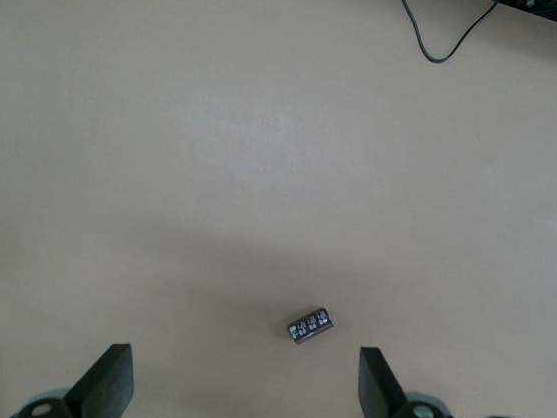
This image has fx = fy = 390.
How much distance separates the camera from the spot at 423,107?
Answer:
That's 56.9 centimeters.
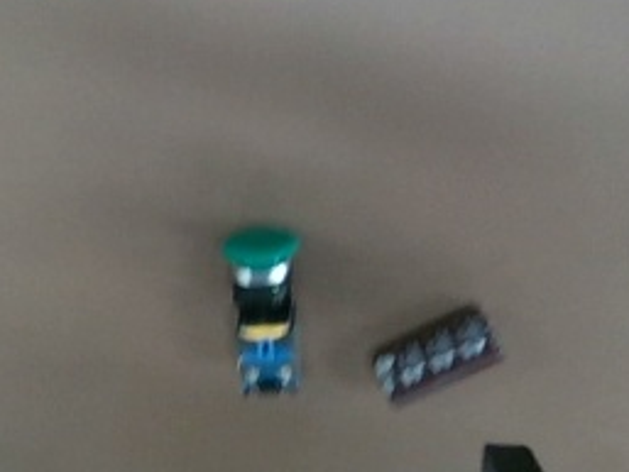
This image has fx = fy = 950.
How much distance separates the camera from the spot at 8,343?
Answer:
That's 51.1 centimeters.
